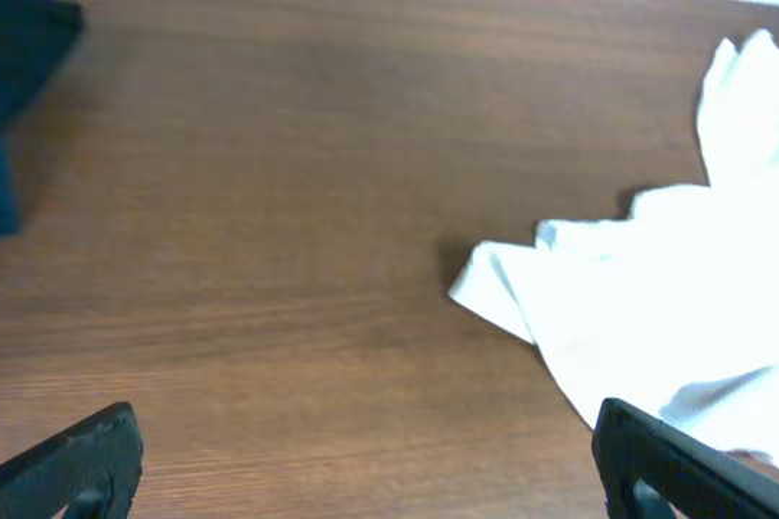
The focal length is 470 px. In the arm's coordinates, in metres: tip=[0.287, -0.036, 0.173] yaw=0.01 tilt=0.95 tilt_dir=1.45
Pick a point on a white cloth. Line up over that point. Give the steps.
White cloth: pixel (665, 302)
Going straight down, the gripper lands at: (306, 475)
Offset right in the picture ≈ 0.265 m
Offset up in the picture ≈ 0.125 m
Picture right, in the arm's axes = (cos(yaw), sin(yaw)) = (cos(0.01), sin(0.01)) = (1.000, 0.010)
Picture up, in the arm's axes = (-sin(yaw), cos(yaw)) = (-0.010, 1.000)
Move = offset right × picture right + offset up × picture up = 0.265 × (1.000, 0.010) + 0.125 × (-0.010, 1.000) = (0.264, 0.128) m
Goal = tip + move = (0.287, -0.036) + (0.264, 0.128) = (0.551, 0.092) m
Distance to move = √(0.264² + 0.128²) = 0.293 m
Lined up before the move (within 0.02 m)? 0.293 ≥ 0.02, so no
